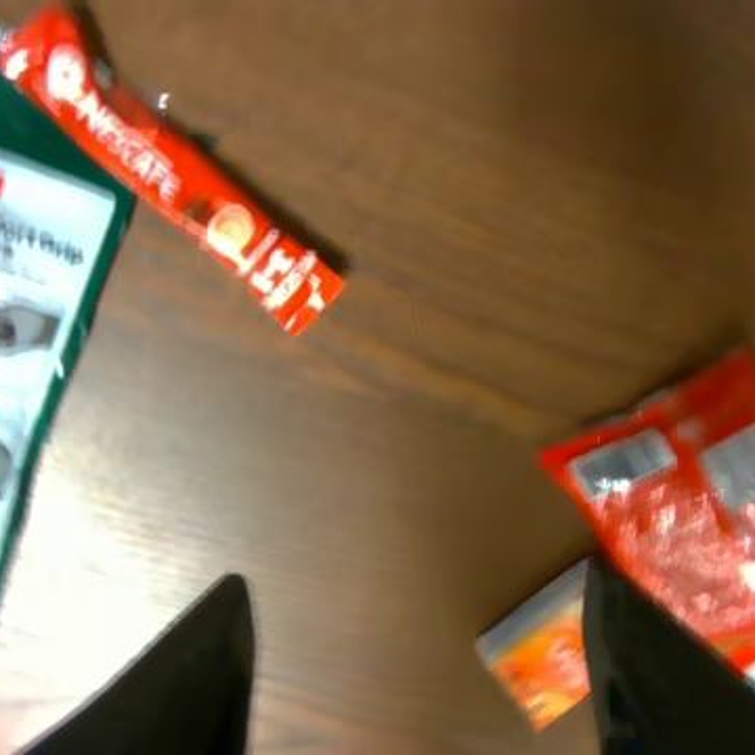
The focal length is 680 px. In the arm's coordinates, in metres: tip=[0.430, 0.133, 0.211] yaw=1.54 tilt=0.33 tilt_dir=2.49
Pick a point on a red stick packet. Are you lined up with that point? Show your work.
Red stick packet: pixel (118, 128)
Where the gripper would land: (310, 373)
Gap right in the image ≈ -0.074 m
Gap up in the image ≈ 0.101 m
Image right, in the arm's axes = (cos(yaw), sin(yaw)) = (cos(1.54), sin(1.54)) = (0.031, 1.000)
Image up, in the arm's axes = (-sin(yaw), cos(yaw)) = (-1.000, 0.031)
Move = gap right · image right + gap up · image up = -0.074 · (0.031, 1.000) + 0.101 · (-1.000, 0.031) = (-0.103, -0.071) m
Goal = tip + move = (0.430, 0.133) + (-0.103, -0.071) = (0.327, 0.062) m
Length of the move = √((-0.103)² + (-0.071)²) = 0.125 m
Lined up (within 0.02 m)? 0.125 ≥ 0.02, so no
